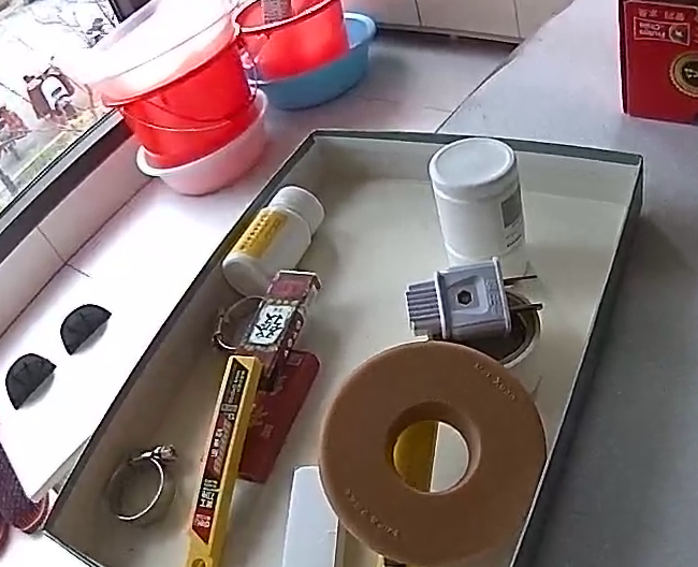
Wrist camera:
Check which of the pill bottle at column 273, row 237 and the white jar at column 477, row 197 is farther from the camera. the pill bottle
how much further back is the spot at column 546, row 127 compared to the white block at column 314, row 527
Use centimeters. 16.3 cm
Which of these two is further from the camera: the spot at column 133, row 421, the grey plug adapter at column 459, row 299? the spot at column 133, row 421
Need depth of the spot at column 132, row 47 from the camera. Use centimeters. 122.3 cm
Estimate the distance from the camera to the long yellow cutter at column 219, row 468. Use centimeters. 27.6 cm
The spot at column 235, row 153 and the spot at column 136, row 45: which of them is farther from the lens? the spot at column 235, row 153
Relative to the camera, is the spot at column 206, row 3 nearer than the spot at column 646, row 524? no
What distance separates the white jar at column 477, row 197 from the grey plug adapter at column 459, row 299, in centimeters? 4.7 cm
